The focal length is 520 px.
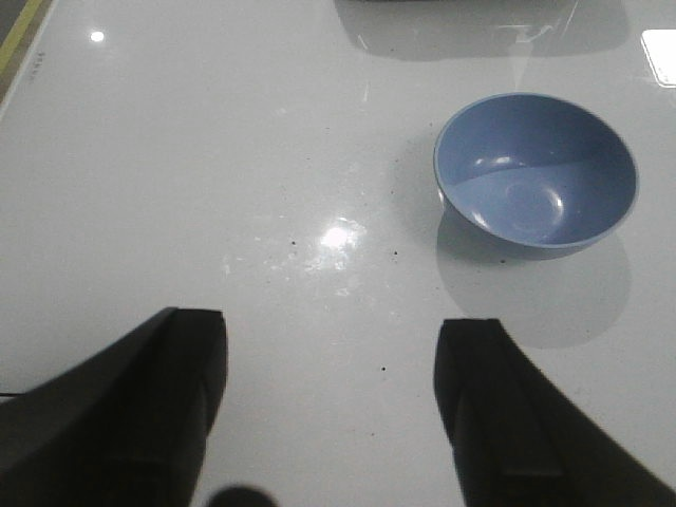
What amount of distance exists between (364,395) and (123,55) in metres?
0.407

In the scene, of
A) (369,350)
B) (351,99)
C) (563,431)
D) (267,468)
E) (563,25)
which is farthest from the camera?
(563,25)

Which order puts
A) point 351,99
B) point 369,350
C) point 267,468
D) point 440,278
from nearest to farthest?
1. point 267,468
2. point 369,350
3. point 440,278
4. point 351,99

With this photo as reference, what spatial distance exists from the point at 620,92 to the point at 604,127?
0.384 feet

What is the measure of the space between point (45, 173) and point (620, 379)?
0.463 metres

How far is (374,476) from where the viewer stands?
12.12 inches

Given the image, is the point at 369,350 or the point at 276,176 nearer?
the point at 369,350

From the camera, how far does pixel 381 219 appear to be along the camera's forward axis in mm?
401

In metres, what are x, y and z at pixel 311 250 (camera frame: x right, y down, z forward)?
(-0.021, 0.016, 0.390)

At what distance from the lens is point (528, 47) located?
1.615ft

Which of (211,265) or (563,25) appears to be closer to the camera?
(211,265)

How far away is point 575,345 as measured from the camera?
0.342 metres

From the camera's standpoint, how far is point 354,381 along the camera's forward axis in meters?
0.337

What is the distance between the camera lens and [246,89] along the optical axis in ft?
1.591

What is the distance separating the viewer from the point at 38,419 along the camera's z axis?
0.071 m

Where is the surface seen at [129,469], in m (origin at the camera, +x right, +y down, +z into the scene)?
(-0.030, 0.035, 0.075)

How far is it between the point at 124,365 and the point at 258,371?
0.269 meters

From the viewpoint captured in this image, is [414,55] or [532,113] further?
[414,55]

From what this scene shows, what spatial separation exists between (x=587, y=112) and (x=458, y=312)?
0.170 m

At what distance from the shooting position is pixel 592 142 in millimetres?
378

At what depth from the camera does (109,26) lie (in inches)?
21.38

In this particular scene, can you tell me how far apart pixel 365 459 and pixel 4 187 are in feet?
1.199

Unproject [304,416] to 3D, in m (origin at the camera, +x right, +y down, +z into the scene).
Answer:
(-0.022, 0.118, 0.328)
